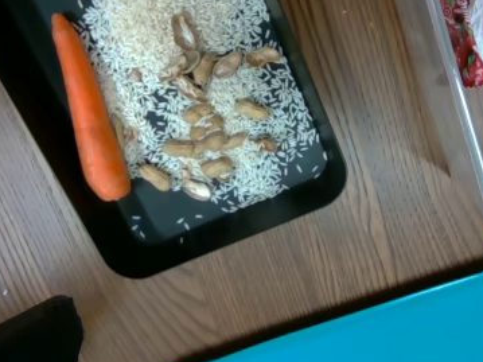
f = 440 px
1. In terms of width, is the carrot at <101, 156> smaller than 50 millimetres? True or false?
True.
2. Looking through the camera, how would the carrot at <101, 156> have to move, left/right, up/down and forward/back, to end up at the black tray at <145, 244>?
Right 17 millimetres; down 69 millimetres; forward 43 millimetres.
